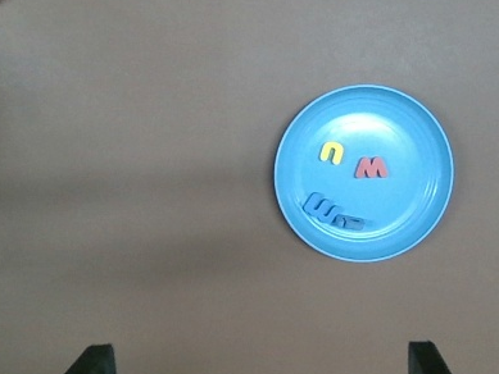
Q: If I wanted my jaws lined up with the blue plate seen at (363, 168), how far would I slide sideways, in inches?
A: right: 3.6 in
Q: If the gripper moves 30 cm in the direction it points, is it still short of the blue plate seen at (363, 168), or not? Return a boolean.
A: true
